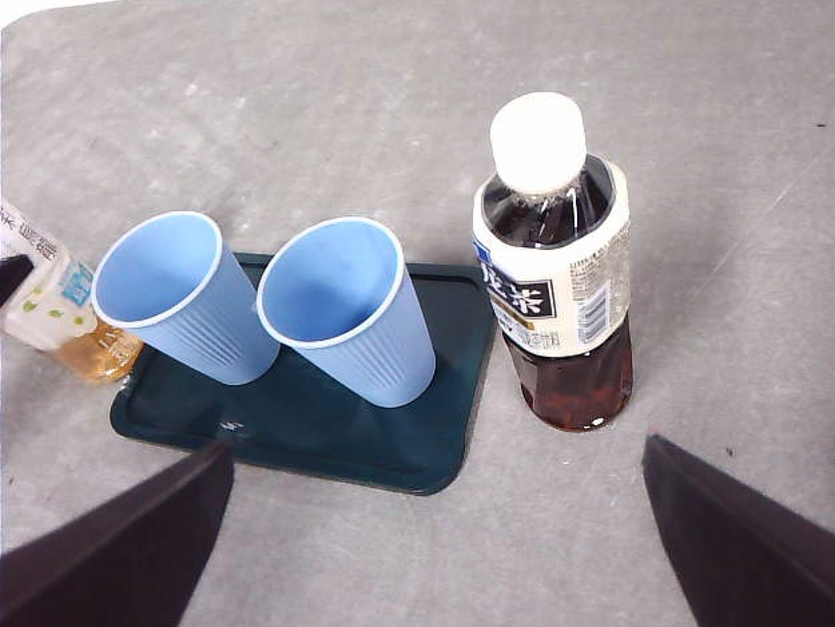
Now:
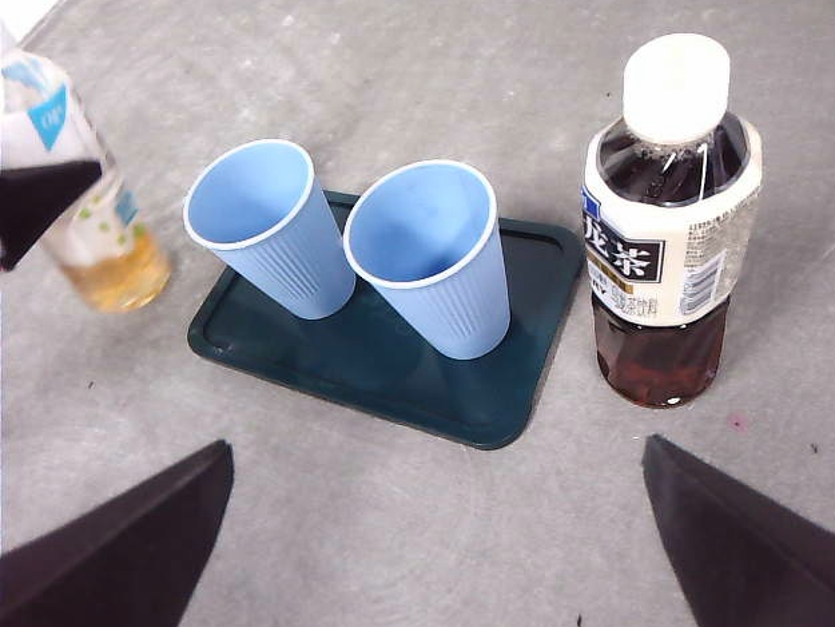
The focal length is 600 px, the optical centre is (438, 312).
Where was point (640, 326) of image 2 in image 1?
[549, 358]
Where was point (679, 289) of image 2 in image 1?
[574, 321]
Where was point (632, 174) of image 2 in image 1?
[513, 222]
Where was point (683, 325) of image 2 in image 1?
[587, 352]
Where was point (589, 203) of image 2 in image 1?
[480, 251]
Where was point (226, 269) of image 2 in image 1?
[143, 346]
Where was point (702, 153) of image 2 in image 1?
[570, 197]
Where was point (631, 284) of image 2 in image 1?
[531, 321]
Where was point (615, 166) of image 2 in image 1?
[498, 215]
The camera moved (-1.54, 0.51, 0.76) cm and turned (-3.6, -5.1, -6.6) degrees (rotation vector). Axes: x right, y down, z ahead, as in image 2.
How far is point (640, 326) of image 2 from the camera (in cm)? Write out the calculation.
Match in image 1: (549, 358)
Lens distortion: small
Without the rotation = (549, 358) rotated by (3.6, 5.1, 6.6) degrees = (601, 337)
Parallax in x = 601 - 640 = -39 px
Pixels from centre = 601 - 438 = 163 px
Depth = (focal length · move right - pixels from centre · move ahead) / parallax = (600 · (-1.54) - 163 · 0.76) / (-39) = (-924 - 123.88) / (-39) = -1047.88 / (-39) = 26.9 cm
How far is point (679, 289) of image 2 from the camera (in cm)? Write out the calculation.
Match in image 1: (574, 321)
Lens distortion: small
Without the rotation = (574, 321) rotated by (3.6, 5.1, 6.6) degrees = (632, 302)
Parallax in x = 632 - 679 = -47 px
Pixels from centre = 632 - 438 = 194 px
Depth = (focal length · move right - pixels from centre · move ahead) / parallax = (600 · (-1.54) - 194 · 0.76) / (-47) = (-924 - 147.44) / (-47) = -1071.44 / (-47) = 22.8 cm
